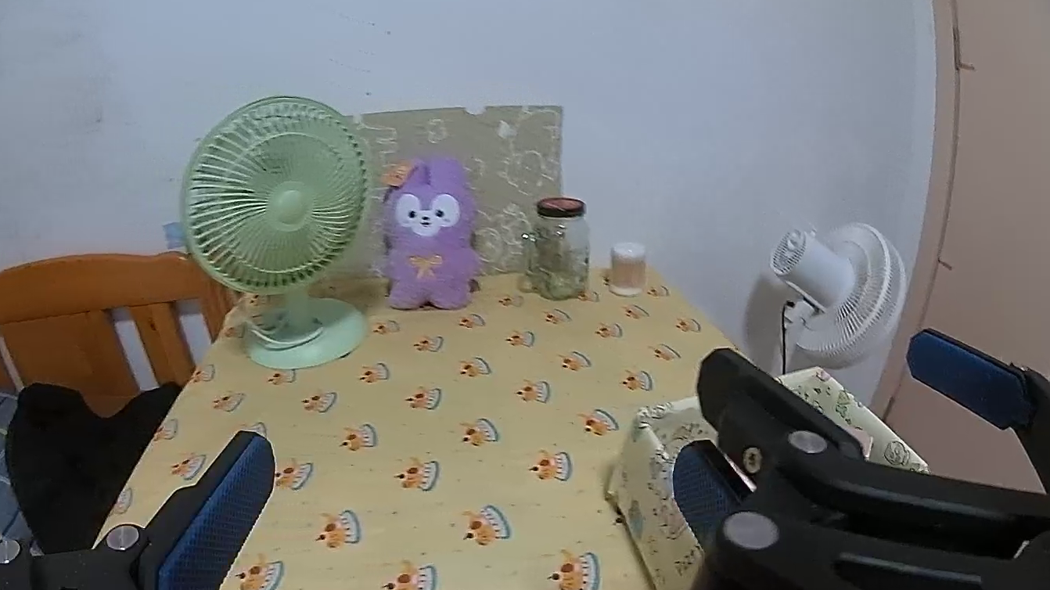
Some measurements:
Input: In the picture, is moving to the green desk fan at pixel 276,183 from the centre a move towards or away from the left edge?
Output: towards
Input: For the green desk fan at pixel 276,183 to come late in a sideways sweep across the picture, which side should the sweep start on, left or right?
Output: right
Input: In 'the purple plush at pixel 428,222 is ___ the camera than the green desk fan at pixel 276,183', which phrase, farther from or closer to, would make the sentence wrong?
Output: closer to
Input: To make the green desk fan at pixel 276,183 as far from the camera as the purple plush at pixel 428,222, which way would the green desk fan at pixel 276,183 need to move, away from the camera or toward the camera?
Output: away from the camera
